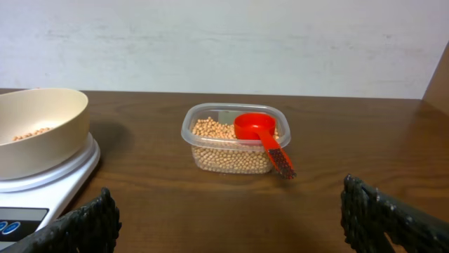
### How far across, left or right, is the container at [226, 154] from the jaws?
5mm right

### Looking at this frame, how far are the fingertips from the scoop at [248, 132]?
About 241mm

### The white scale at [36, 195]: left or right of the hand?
Left

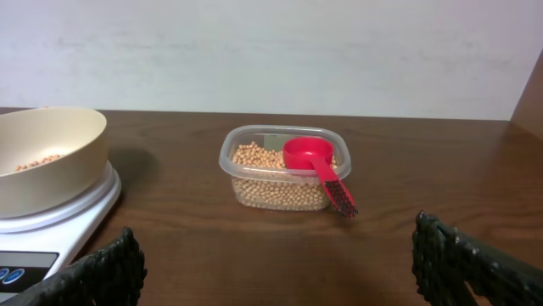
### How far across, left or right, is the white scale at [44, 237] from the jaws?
232mm left

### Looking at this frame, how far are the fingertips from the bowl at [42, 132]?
About 409mm

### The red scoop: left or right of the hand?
Right

